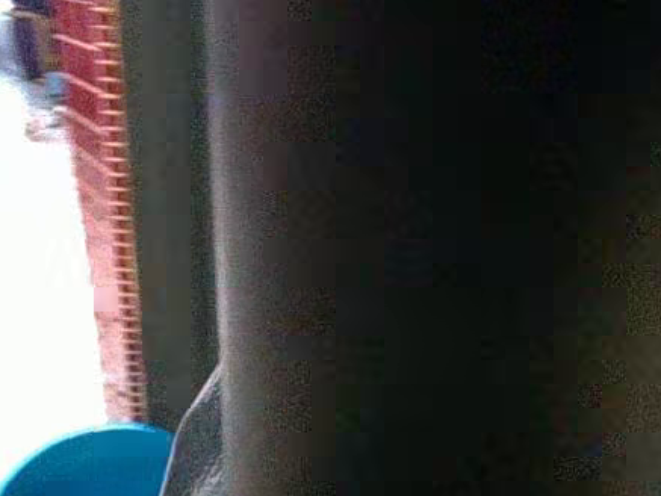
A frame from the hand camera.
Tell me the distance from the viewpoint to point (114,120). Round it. Along the camera's viewing axis, point (114,120) is 28 in out.
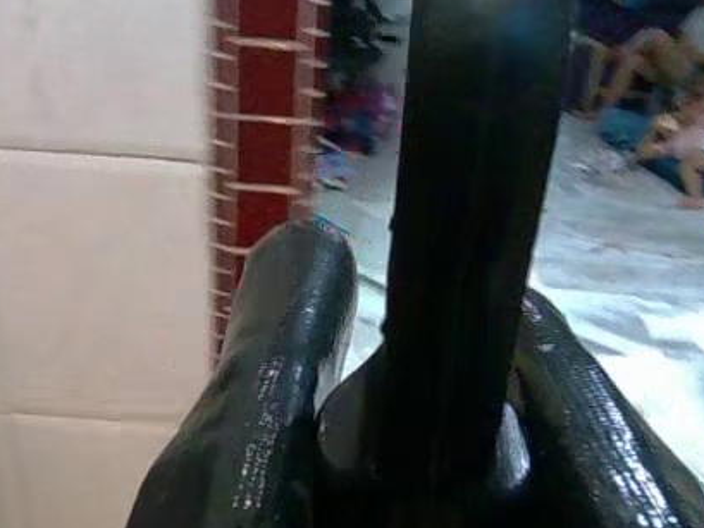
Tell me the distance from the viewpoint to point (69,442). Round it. Along the camera's viewing axis, point (69,442) is 24 in out.
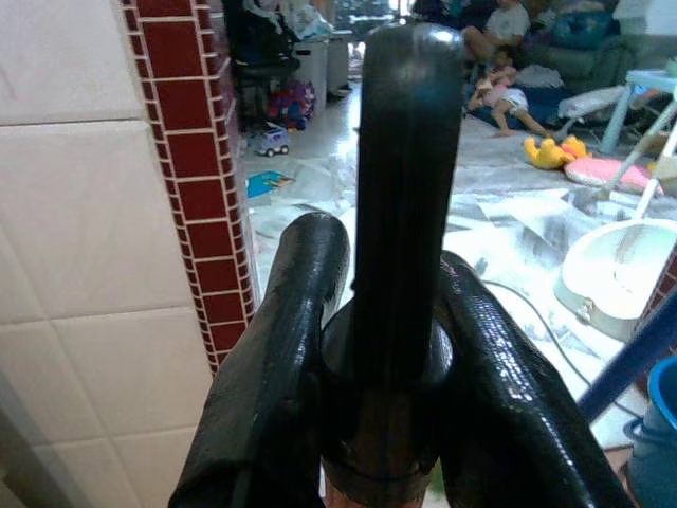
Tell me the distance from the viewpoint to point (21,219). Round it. Along the camera's viewing axis, point (21,219) is 18 in out.
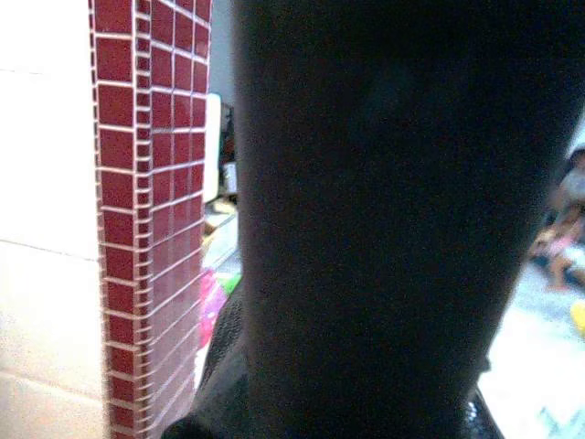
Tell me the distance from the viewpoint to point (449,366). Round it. Along the camera's viewing axis, point (449,366) is 3 in out.
